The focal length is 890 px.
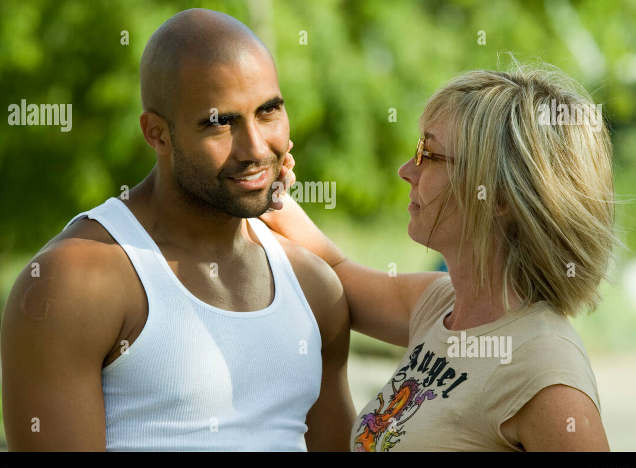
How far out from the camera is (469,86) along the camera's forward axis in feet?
8.75

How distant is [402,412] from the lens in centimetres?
260

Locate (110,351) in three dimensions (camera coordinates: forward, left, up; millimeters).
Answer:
(2383, 557, -314)

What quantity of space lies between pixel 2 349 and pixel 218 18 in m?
1.10

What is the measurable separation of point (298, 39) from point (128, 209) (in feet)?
13.2

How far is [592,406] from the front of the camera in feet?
7.30

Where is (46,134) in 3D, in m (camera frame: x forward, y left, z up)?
(6.77, 2.08, 0.77)

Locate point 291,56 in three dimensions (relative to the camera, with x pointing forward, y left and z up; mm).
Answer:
(6312, 191, 1267)

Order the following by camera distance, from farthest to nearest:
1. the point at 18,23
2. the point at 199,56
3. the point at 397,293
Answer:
the point at 18,23 > the point at 397,293 > the point at 199,56

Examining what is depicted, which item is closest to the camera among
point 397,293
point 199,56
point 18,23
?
point 199,56

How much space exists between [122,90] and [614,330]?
29.4 ft

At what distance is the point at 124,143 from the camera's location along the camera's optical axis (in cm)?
608

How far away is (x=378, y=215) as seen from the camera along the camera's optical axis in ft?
25.8

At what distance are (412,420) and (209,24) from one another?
1.27 meters

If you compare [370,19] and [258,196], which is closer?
[258,196]

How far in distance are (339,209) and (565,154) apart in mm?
4493

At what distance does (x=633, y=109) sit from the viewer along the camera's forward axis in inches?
318

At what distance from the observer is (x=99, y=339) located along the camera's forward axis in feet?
7.61

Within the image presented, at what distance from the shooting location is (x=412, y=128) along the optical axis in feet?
22.0

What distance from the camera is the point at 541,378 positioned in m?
2.25

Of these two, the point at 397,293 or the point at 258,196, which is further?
the point at 397,293

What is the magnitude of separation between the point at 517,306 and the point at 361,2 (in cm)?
510

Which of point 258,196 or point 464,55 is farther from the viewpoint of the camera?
point 464,55
